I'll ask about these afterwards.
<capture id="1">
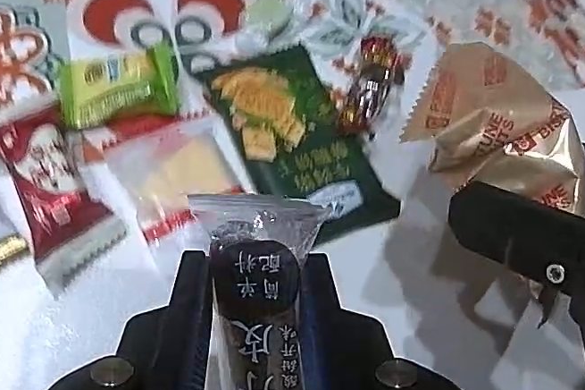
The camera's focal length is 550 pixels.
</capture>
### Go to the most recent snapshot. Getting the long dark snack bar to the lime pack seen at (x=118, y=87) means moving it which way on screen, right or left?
left

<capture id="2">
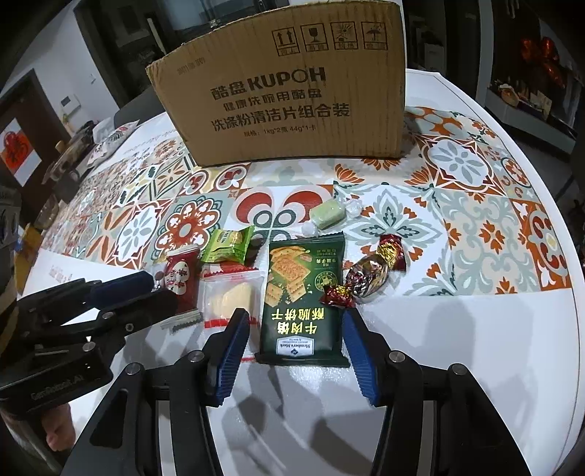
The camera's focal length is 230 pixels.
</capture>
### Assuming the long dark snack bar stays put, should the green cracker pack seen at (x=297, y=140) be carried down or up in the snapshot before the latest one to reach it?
down

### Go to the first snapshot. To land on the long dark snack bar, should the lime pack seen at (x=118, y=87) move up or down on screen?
down

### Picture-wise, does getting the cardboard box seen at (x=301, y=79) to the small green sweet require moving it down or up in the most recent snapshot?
down

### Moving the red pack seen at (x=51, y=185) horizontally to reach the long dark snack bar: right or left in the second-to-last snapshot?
right

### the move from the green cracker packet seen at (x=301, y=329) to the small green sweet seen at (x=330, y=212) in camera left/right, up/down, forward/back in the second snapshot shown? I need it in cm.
2.2 cm to the right, 7.2 cm up, 4.4 cm forward

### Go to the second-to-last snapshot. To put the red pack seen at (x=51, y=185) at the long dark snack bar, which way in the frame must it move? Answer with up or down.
down

